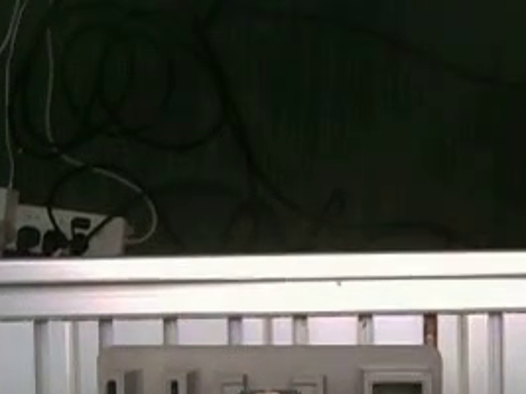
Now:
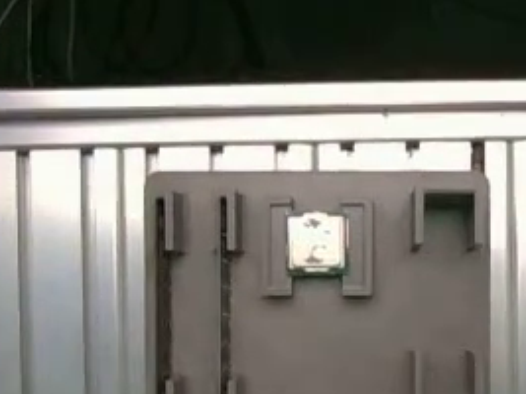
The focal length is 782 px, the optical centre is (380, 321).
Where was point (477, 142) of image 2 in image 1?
[430, 315]
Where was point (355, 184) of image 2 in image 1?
[308, 359]
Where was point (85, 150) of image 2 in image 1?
[39, 322]
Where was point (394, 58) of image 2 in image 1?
[373, 121]
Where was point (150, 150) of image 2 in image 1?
[104, 322]
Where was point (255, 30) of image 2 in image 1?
[233, 93]
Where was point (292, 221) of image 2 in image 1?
out of view
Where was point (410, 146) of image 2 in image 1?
[363, 319]
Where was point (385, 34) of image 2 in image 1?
[363, 97]
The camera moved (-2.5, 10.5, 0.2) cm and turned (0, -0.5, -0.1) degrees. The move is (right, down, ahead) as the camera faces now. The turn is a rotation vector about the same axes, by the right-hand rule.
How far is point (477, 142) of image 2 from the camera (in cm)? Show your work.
Match in image 1: (430, 315)
Lens distortion: small
With the camera's turn undone = (430, 315) rotated by (0, 0.5, 0.1) degrees = (437, 315)
Parallax in y = 315 − 142 = 173 px
Pixels from centre = 315 − 321 = -6 px
Depth = (focal length × move down − pixels from centre × move ahead) ÷ parallax = (782 × 10.5 − (-6) × 0.2) ÷ 173 = (8211 − (-1.2)) ÷ 173 = 8212.2 ÷ 173 = 47.5 cm
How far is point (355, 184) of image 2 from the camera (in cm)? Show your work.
Match in image 1: (308, 359)
Lens distortion: small
With the camera's turn undone = (308, 359) rotated by (0, 0.5, 0.1) degrees = (315, 359)
Parallax in y = 359 − 184 = 175 px
Pixels from centre = 359 − 321 = 38 px
Depth = (focal length × move down − pixels from centre × move ahead) ÷ parallax = (782 × 10.5 − 38 × 0.2) ÷ 175 = (8211 − 7.6) ÷ 175 = 8203.4 ÷ 175 = 46.9 cm
